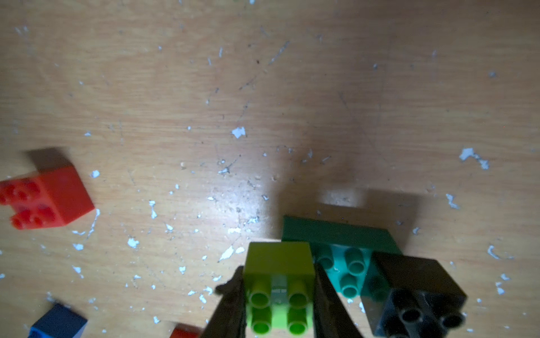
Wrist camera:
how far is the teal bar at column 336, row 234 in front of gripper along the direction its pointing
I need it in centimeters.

1.5 cm

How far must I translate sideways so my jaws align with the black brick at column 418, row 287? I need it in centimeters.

right 5.7 cm

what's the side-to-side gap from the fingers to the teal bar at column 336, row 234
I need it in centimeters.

right 3.4 cm

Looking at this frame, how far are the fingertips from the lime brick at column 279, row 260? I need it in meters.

0.017 m

